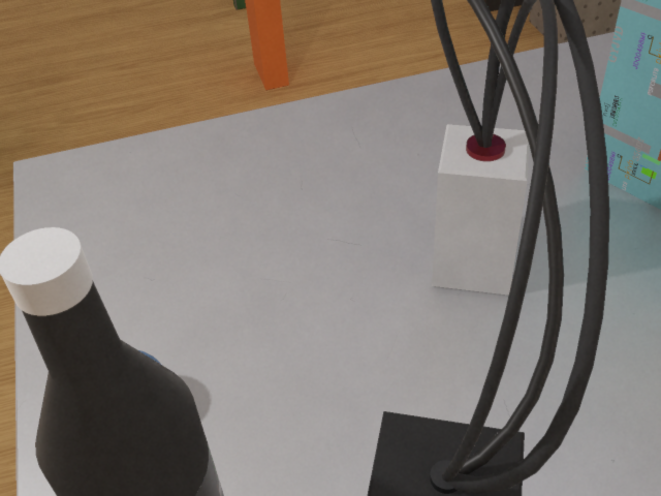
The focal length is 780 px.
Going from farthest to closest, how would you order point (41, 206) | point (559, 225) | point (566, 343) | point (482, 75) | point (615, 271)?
point (482, 75) > point (41, 206) > point (615, 271) > point (566, 343) > point (559, 225)

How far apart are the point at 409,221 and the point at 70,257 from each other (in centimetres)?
47.7

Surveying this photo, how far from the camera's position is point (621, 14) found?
2.135ft

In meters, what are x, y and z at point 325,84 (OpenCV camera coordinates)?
(-0.014, -0.497, 2.354)

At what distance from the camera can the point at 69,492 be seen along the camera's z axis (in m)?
0.344

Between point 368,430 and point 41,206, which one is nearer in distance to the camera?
point 368,430

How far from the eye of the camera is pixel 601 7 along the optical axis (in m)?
2.323

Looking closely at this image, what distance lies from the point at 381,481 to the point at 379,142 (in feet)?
1.525

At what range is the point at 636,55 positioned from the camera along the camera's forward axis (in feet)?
2.162

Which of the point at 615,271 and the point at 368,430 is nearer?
the point at 368,430

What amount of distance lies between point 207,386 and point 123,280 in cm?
14.9

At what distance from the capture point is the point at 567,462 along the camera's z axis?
54.6cm

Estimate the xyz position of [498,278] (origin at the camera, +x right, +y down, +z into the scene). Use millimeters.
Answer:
(140, 25, 646)

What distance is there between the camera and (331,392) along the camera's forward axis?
0.599 metres

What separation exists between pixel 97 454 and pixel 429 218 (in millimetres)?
459

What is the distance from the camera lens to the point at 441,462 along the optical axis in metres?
0.425

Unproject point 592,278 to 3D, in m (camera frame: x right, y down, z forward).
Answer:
(0.118, 0.014, 0.349)

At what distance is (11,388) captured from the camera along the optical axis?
160.6 cm

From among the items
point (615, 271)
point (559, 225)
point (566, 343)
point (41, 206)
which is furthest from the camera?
point (41, 206)

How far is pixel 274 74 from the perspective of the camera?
231.6cm

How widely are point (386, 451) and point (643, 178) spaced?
0.423m

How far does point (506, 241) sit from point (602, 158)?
0.869ft

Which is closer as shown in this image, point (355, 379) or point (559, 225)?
point (559, 225)
